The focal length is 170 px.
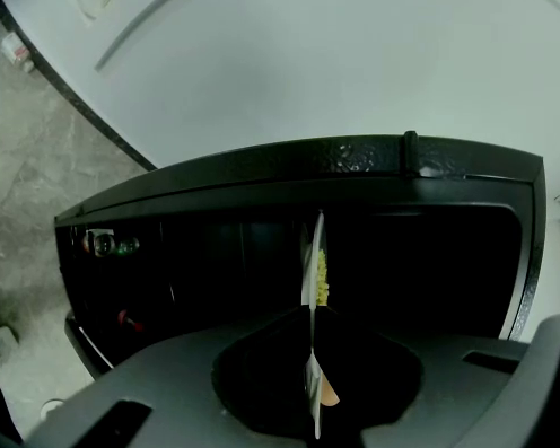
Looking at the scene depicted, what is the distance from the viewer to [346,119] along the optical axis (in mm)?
447

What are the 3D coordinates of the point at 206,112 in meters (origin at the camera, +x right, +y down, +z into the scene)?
(-0.257, -0.365, 0.500)

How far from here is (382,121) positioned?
16.45 inches

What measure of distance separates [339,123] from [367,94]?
125 mm

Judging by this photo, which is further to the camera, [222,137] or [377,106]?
[222,137]

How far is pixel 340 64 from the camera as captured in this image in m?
0.31

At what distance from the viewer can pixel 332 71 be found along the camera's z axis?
0.33 meters

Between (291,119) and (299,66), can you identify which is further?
(291,119)

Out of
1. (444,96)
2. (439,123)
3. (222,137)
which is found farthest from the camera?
(222,137)

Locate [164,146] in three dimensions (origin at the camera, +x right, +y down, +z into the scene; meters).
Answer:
(-0.492, -0.316, 0.630)

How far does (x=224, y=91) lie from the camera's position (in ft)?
1.41

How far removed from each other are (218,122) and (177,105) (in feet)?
0.50

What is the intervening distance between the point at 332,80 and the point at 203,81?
1.192 ft

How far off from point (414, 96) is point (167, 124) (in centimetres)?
82.2

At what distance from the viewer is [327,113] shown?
44.6 cm

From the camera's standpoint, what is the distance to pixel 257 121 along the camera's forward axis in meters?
0.51

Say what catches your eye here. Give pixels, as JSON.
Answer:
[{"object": "fridge", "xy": [286, 166]}]

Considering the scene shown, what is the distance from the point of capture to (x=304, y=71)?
34.7 cm
